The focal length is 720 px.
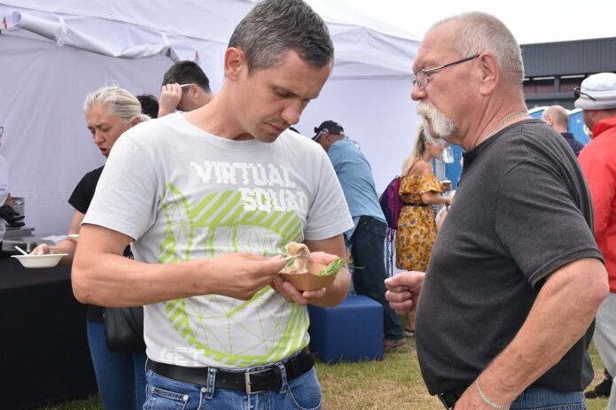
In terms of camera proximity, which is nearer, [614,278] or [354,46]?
[614,278]

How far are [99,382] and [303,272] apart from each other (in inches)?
61.3

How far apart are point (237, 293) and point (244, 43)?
1.78ft

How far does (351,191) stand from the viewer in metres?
5.94

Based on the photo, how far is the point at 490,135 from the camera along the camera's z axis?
1649 millimetres

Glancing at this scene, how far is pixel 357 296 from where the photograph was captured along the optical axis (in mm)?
6011

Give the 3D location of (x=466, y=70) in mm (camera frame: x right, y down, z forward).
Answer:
(368, -312, 1664)

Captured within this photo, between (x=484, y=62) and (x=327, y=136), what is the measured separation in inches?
183

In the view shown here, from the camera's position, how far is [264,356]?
1.55 m

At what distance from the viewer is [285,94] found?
1544mm

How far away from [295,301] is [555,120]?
477 cm

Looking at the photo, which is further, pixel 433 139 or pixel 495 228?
pixel 433 139

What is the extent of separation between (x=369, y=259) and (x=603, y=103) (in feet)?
9.04

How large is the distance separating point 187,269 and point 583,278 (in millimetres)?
775

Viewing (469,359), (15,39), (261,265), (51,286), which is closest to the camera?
(261,265)

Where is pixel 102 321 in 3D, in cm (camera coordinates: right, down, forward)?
(-77, 44, 269)

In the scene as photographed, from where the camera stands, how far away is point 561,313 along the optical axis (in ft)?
4.65

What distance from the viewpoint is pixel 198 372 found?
1.50 metres

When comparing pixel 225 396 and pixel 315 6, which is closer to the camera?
pixel 225 396

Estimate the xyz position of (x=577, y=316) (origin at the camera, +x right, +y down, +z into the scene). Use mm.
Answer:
(537, 222, 1421)

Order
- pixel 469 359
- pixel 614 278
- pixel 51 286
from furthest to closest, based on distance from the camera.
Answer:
pixel 51 286
pixel 614 278
pixel 469 359

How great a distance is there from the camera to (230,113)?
5.20 ft

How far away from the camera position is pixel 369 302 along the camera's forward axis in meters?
5.69
